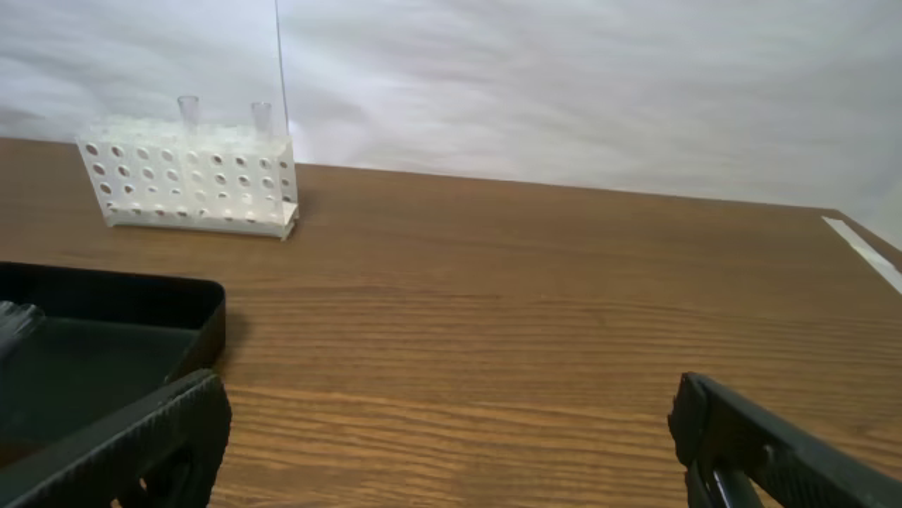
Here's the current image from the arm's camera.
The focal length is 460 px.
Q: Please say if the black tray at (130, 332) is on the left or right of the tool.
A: left
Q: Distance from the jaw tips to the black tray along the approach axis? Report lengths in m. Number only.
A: 0.162
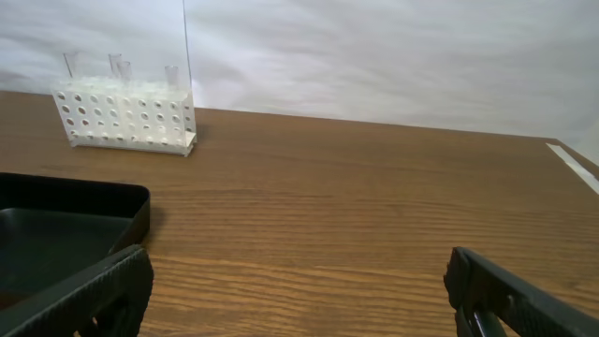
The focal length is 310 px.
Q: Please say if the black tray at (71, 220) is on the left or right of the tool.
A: left
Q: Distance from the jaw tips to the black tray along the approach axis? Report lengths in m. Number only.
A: 0.159
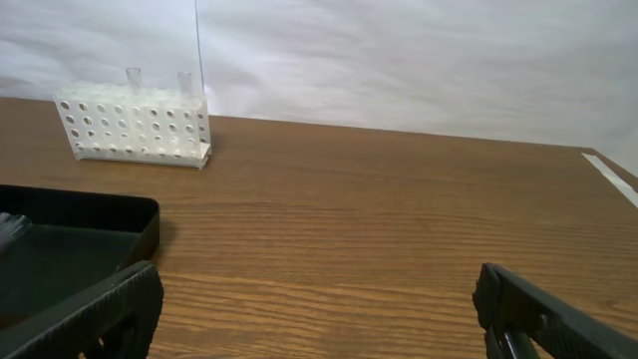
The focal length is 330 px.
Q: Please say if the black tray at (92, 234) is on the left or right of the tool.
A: left
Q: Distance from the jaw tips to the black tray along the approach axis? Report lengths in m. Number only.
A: 0.162
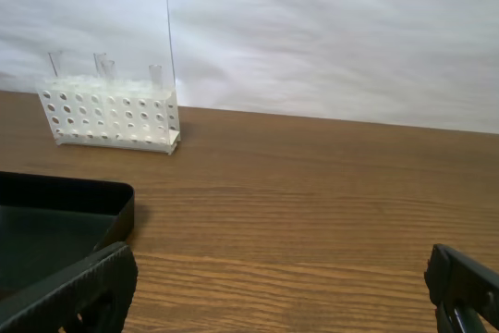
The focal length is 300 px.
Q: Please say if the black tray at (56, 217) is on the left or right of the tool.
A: left
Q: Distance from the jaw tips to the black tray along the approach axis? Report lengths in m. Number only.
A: 0.159
